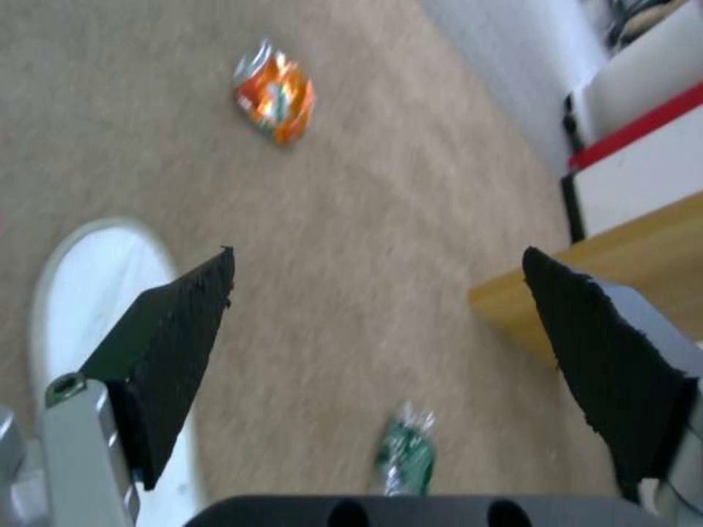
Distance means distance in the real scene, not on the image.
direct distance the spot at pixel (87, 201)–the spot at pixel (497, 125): 35.9 in
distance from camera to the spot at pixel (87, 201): 12.5 in
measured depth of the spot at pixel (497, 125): 36.9 in
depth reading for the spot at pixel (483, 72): 38.5 in
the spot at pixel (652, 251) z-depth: 20.8 in
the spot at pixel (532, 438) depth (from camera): 25.9 in
